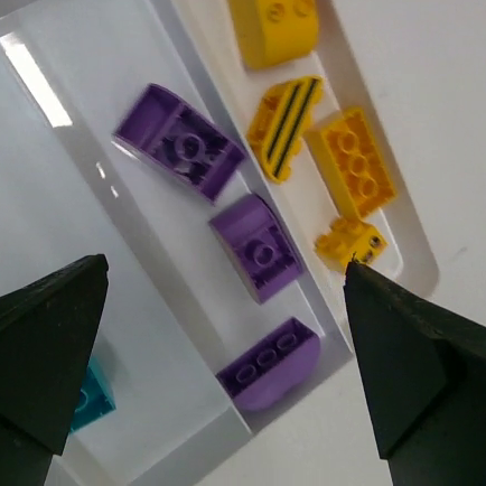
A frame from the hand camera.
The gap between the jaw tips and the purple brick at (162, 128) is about 3.5 inches.
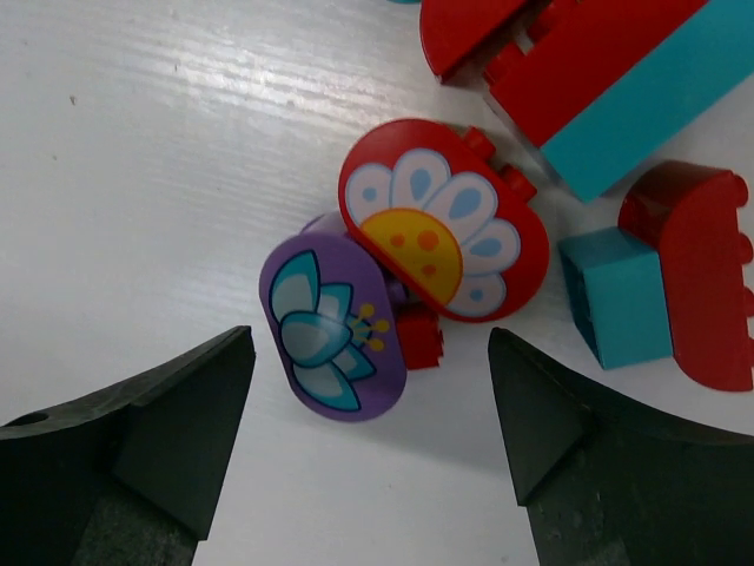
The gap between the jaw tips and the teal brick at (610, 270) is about 2.9 inches.
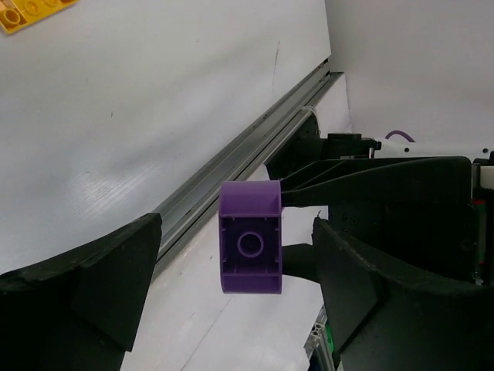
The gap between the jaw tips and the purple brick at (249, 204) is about 0.5 inches.
